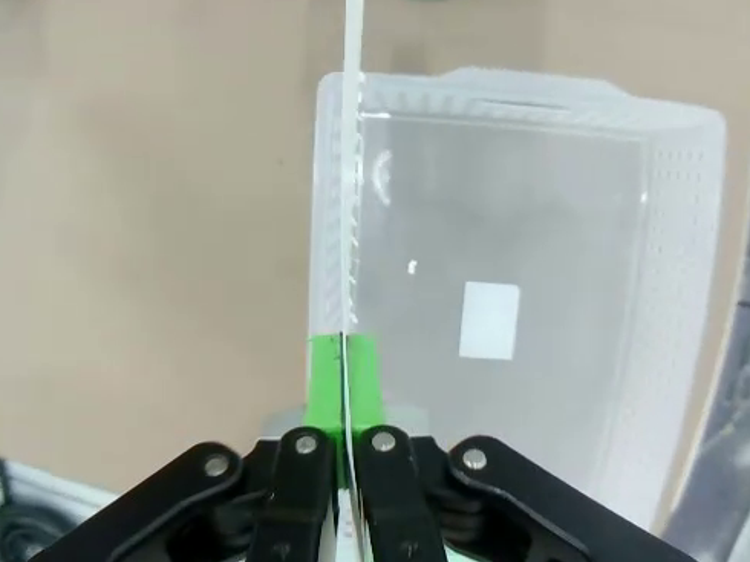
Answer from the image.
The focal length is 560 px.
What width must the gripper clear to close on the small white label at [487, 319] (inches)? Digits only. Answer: 1.4
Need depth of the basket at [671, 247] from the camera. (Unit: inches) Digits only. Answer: 11.8
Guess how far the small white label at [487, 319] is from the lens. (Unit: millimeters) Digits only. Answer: 348
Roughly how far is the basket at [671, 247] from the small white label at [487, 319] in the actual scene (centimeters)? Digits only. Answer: 12.3
